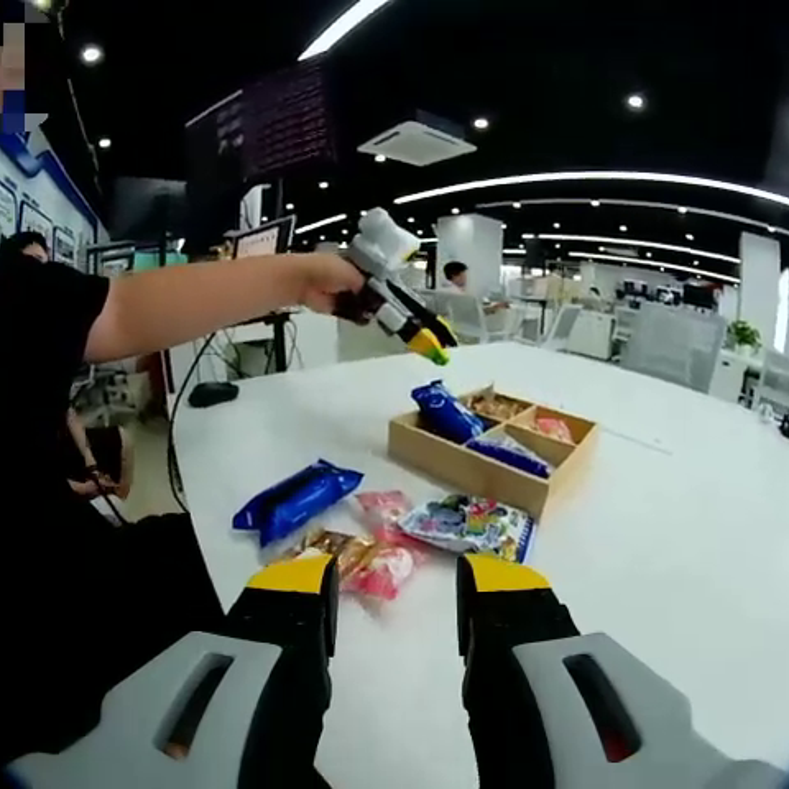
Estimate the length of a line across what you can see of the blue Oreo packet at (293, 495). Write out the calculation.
True span ~ 4.0 cm
Opposite edges: (283, 480), (311, 519)
Span in pixels = sqrt((311 - 283)**2 + (519 - 480)**2) = 48 px
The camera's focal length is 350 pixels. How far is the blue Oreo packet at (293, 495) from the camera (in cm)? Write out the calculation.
Distance from the camera = focal length * true span / span in pixels = 350 * 4.0 / 48 = 29.2 cm
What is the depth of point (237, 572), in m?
0.22
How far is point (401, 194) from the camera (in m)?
4.71
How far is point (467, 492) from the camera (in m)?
0.34
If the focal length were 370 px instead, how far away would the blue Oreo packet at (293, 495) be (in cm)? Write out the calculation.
Distance from the camera = focal length * true span / span in pixels = 370 * 4.0 / 48 = 30.8 cm
